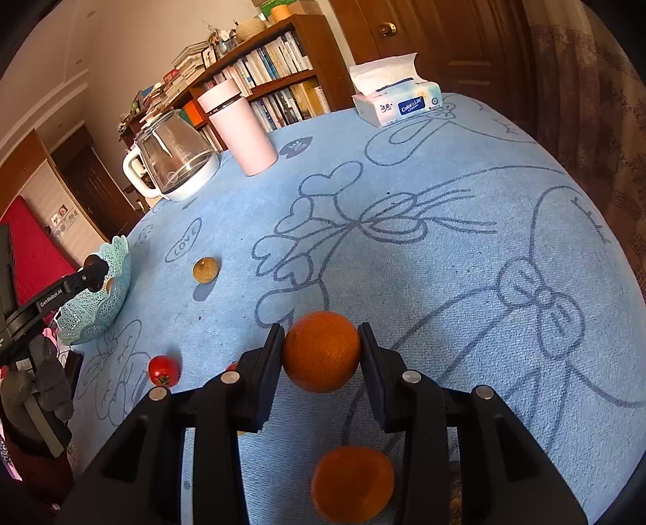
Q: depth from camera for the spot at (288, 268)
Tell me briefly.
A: I'd say 8.0 inches.
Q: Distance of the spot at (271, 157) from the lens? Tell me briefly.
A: It's roughly 14.5 inches from the lens.
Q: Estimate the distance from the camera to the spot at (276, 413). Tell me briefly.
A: It's roughly 5.0 inches from the lens.
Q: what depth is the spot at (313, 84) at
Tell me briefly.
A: Somewhere near 33.6 inches.
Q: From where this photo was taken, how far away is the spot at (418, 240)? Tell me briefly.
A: Roughly 6.8 inches.
